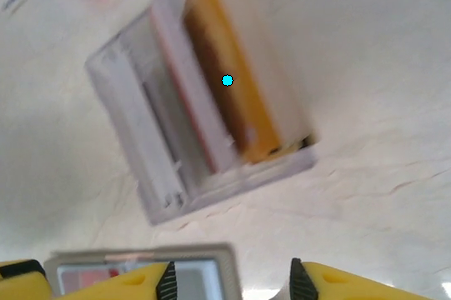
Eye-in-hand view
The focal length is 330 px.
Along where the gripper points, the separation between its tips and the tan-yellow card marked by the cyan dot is 84 mm.
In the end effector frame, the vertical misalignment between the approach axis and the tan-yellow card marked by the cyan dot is 37 mm up.
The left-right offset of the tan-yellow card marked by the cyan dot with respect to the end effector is 2 mm left.
